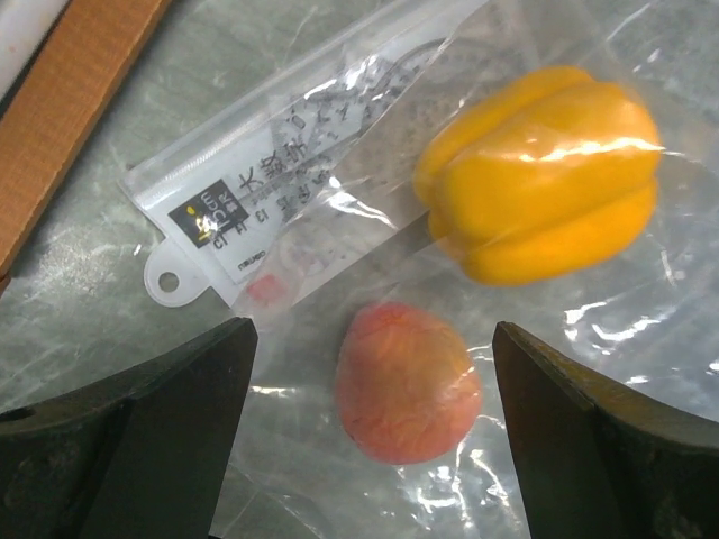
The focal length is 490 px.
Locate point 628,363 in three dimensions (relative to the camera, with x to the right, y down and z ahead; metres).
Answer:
(0.167, 0.058, 0.289)

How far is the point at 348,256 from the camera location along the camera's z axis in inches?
8.59

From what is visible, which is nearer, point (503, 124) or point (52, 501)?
point (52, 501)

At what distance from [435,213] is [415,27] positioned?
3.00 inches

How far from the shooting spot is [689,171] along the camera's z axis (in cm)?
25.7

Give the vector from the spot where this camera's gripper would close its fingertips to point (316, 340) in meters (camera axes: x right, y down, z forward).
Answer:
(-0.024, 0.015, 0.079)

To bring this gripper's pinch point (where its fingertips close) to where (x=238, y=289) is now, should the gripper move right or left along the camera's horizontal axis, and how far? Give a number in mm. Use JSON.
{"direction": "left", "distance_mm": 55}

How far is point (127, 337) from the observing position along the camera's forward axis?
20.5cm

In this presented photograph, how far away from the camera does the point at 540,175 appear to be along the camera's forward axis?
16.1cm

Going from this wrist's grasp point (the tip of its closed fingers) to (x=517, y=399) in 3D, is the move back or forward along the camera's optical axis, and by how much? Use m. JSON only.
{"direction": "back", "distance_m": 0.034}

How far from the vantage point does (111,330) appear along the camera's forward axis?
0.666ft

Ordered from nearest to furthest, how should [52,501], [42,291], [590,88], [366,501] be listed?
1. [52,501]
2. [590,88]
3. [42,291]
4. [366,501]

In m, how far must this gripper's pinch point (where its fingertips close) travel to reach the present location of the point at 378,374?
0.05

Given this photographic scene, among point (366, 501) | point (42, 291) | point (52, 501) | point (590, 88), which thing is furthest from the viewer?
point (366, 501)

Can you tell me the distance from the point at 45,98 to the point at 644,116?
7.66 inches

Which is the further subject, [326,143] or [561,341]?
[561,341]

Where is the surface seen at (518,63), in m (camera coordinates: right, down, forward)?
(0.071, -0.091, 0.210)

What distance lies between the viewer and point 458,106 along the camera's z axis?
0.21 metres

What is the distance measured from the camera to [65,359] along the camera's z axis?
0.662 feet

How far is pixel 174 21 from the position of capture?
176 millimetres

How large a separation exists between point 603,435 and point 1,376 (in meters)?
0.22

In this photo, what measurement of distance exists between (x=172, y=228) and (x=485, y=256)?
12.1cm

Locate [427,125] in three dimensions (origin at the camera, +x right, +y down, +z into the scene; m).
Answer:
(0.030, -0.062, 0.208)

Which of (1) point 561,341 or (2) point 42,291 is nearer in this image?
(2) point 42,291

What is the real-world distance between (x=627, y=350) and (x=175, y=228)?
0.26 meters

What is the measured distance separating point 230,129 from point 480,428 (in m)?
0.20

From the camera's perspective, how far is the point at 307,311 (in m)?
0.22
